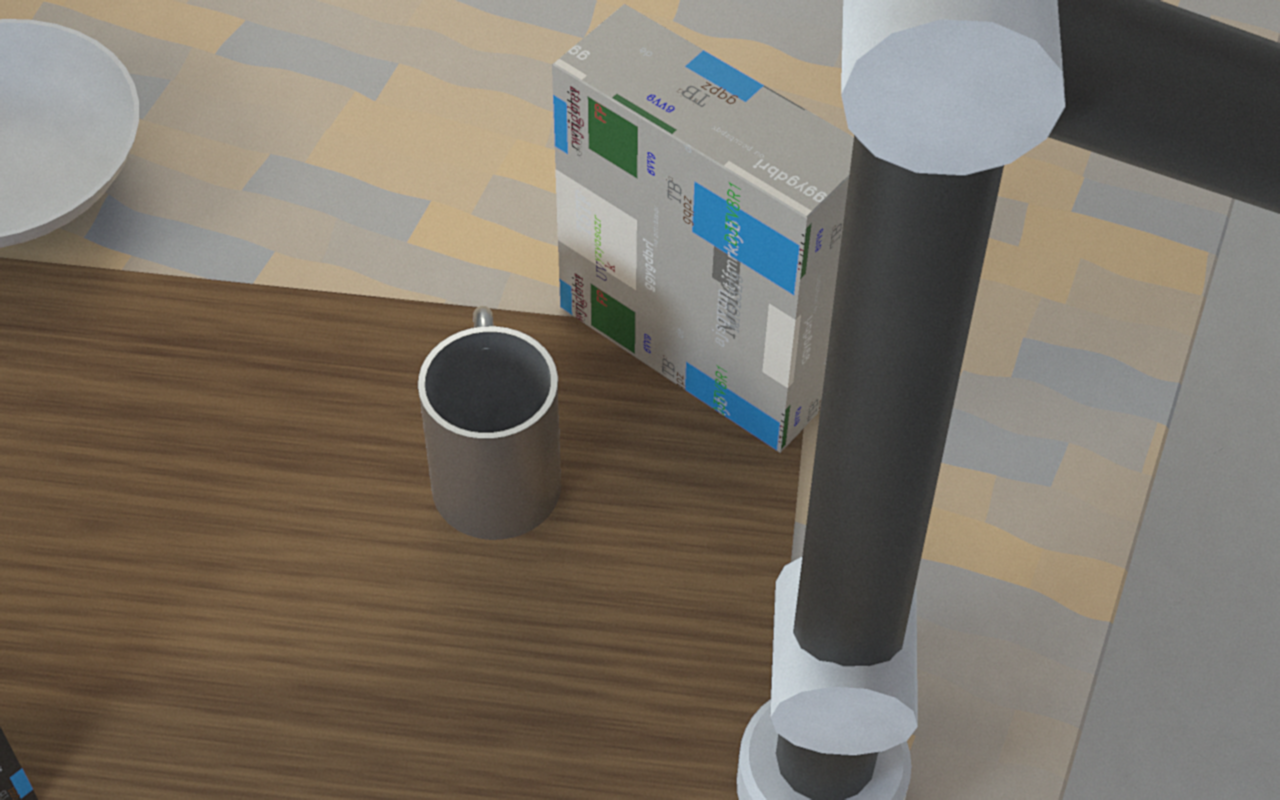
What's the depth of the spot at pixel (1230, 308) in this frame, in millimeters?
2022 millimetres.
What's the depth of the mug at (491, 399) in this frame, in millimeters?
1096 millimetres.
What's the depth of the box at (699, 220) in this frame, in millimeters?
1024 millimetres.
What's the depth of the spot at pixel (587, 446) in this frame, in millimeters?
1120 millimetres.
